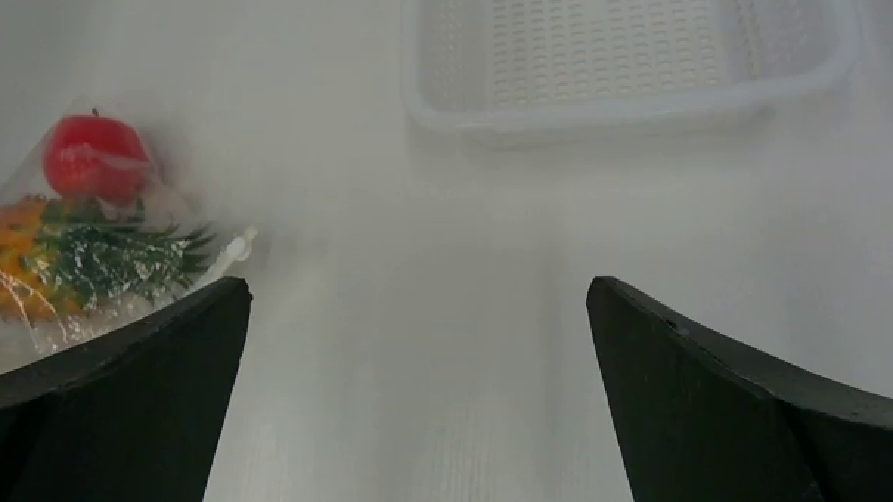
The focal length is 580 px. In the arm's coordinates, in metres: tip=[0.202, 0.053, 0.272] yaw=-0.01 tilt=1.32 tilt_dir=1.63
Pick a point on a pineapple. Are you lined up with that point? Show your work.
Pineapple: pixel (42, 259)
Spot straight below the gripper: (522, 403)
Offset right in the picture ≈ -0.331 m
Offset up in the picture ≈ 0.096 m
Picture right, in the arm's axes = (cos(yaw), sin(yaw)) = (cos(-0.01), sin(-0.01)) = (1.000, -0.010)
Picture up, in the arm's axes = (-sin(yaw), cos(yaw)) = (0.010, 1.000)
Move = offset right × picture right + offset up × picture up = -0.331 × (1.000, -0.010) + 0.096 × (0.010, 1.000) = (-0.330, 0.099) m
New position = tip + move = (0.202, 0.053) + (-0.330, 0.099) = (-0.128, 0.152) m
Length of the move = √((-0.330)² + 0.099²) = 0.345 m
Lined up (within 0.02 m)? 0.345 ≥ 0.02, so no
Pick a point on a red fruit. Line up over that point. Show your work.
Red fruit: pixel (95, 155)
Spot straight below the gripper: (522, 403)
Offset right in the picture ≈ -0.333 m
Offset up in the picture ≈ 0.195 m
Picture right, in the arm's axes = (cos(yaw), sin(yaw)) = (cos(-0.01), sin(-0.01)) = (1.000, -0.010)
Picture up, in the arm's axes = (-sin(yaw), cos(yaw)) = (0.010, 1.000)
Move = offset right × picture right + offset up × picture up = -0.333 × (1.000, -0.010) + 0.195 × (0.010, 1.000) = (-0.331, 0.198) m
New position = tip + move = (0.202, 0.053) + (-0.331, 0.198) = (-0.129, 0.251) m
Length of the move = √((-0.331)² + 0.198²) = 0.386 m
Already lined up (within 0.02 m)? 0.386 ≥ 0.02, so no
